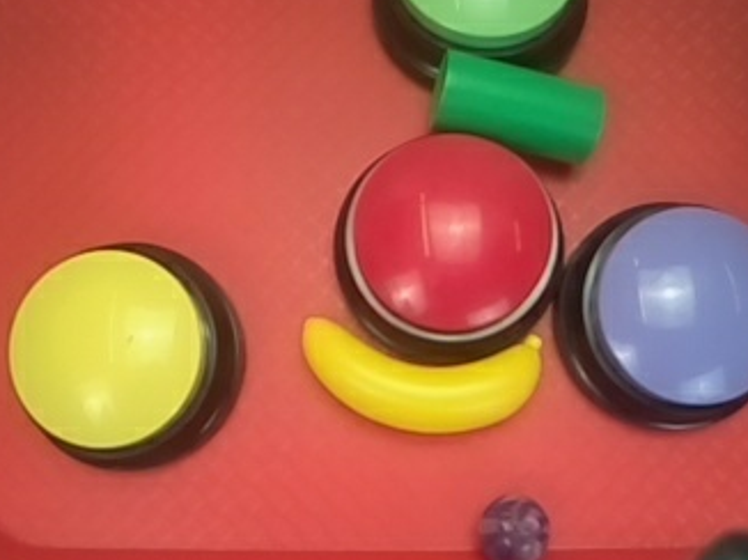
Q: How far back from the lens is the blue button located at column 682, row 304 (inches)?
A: 10.2 in or so.
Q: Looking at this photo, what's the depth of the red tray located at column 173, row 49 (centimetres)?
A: Somewhere near 29.9 cm.
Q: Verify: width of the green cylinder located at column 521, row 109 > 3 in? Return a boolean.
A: false
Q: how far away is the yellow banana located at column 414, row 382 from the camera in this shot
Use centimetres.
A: Looks like 26.8 cm.
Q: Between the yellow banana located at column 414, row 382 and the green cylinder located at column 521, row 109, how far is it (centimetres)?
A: About 10.5 cm, straight-line.
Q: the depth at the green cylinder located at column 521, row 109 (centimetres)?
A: Its depth is about 26.9 cm.
